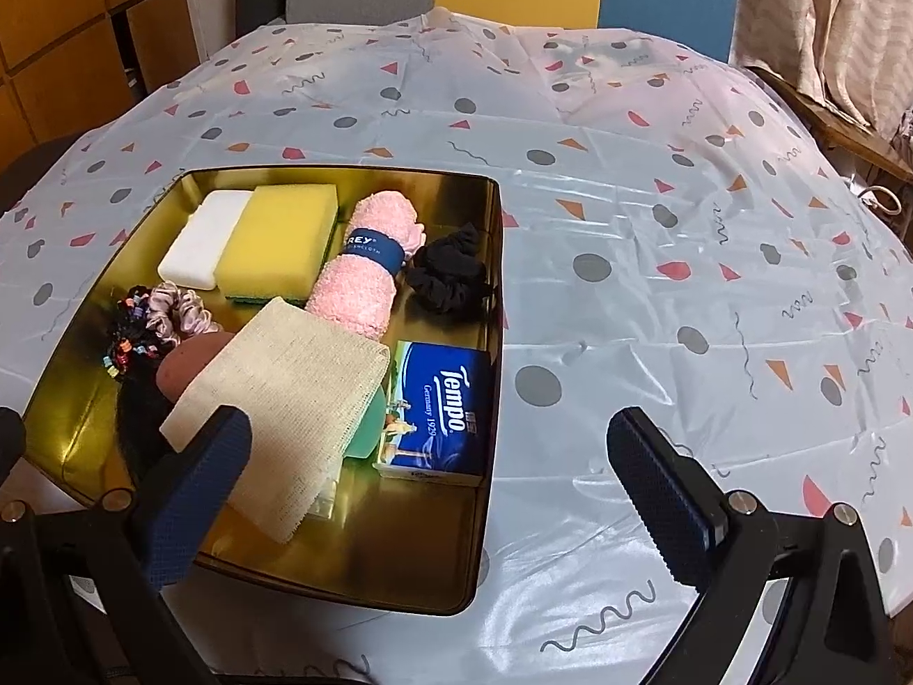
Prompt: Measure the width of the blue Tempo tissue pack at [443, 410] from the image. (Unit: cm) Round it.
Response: Looks like 5 cm.

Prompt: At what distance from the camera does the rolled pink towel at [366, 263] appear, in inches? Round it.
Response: The camera is 10 in from the rolled pink towel at [366, 263].

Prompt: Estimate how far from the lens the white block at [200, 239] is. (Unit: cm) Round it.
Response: It's 30 cm away.

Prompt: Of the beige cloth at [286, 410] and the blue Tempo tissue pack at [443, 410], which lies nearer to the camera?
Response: The beige cloth is nearer.

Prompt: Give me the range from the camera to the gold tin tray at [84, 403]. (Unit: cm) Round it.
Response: Roughly 22 cm from the viewpoint.

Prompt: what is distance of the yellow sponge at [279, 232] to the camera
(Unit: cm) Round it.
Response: It's about 29 cm away.

